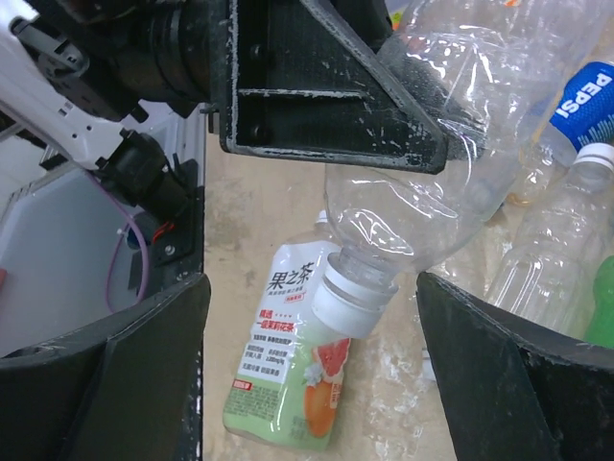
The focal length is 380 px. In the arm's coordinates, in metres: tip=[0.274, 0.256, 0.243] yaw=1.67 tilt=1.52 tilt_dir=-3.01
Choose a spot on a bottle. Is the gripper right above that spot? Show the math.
Bottle: pixel (460, 183)
Where the gripper would land: (318, 290)
Gap right in the image ≈ 0.063 m
Gap up in the image ≈ 0.020 m
Image right, in the arm's axes = (cos(yaw), sin(yaw)) = (cos(1.67), sin(1.67)) = (-0.099, 0.995)
Image up, in the arm's axes = (-sin(yaw), cos(yaw)) = (-0.995, -0.099)
Move = gap right × image right + gap up × image up = 0.063 × (-0.099, 0.995) + 0.020 × (-0.995, -0.099) = (-0.026, 0.061) m
New position = tip + move = (0.274, 0.256) + (-0.026, 0.061) = (0.248, 0.317) m
Length of the move = √((-0.026)² + 0.061²) = 0.066 m
Lined up (within 0.02 m)? 0.066 ≥ 0.02, so no
